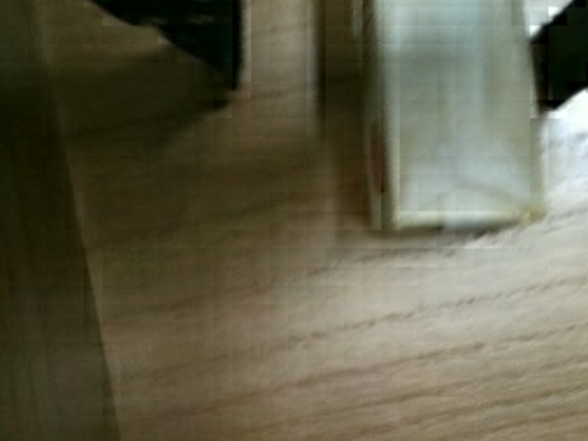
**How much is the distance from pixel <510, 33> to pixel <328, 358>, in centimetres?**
8.6

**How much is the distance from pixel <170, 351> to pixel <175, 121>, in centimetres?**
5.8

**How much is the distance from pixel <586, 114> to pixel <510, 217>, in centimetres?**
5.1

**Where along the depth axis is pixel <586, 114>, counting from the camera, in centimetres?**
18.6

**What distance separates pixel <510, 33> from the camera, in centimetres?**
15.4

